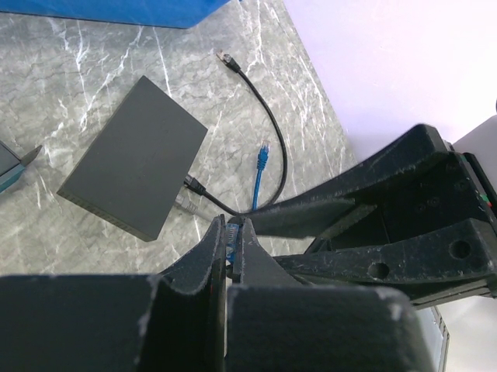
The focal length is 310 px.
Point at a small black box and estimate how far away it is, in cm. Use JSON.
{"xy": [126, 180], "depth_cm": 30.1}
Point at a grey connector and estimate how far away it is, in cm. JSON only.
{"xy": [182, 201], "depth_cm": 36.0}
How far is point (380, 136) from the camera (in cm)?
69.3
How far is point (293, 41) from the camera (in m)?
0.651
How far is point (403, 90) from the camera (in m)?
0.626
